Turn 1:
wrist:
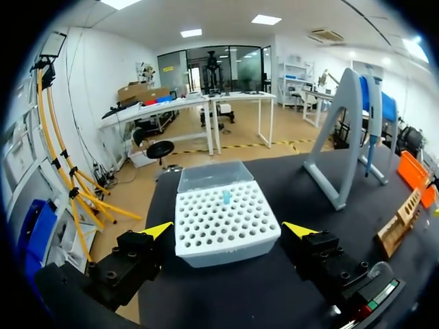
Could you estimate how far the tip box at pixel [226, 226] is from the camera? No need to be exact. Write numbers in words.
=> Seventeen centimetres.
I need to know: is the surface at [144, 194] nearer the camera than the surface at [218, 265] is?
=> No.
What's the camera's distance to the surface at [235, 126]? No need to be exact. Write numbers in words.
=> Two hundred seventy-two centimetres.
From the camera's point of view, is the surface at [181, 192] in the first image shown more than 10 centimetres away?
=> Yes.
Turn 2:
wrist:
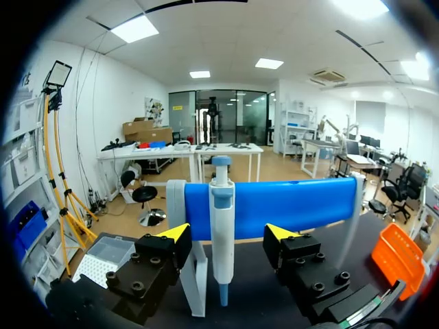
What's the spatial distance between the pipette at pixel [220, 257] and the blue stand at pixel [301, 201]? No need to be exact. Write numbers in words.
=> Twelve centimetres.
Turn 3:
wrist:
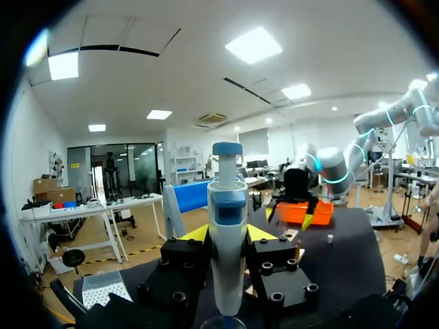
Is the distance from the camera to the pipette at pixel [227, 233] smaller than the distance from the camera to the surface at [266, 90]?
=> Yes.
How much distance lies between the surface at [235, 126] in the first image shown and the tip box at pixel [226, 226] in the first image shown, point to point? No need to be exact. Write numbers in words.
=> Two hundred seventy-three centimetres.
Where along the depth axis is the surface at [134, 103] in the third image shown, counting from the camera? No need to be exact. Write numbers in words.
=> Two hundred fifty-seven centimetres.
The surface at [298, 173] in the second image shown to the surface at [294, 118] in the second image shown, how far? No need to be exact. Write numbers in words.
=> Two hundred sixteen centimetres.
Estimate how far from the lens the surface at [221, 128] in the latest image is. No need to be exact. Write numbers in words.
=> Five hundred forty-four centimetres.
